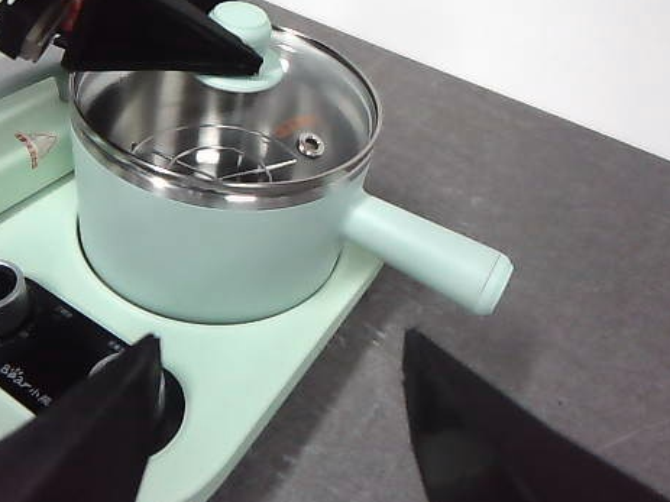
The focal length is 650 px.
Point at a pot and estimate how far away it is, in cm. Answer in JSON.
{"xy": [222, 198], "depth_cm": 27.7}
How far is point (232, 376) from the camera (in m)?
0.309
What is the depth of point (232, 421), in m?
0.291
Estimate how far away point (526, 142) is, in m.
0.617
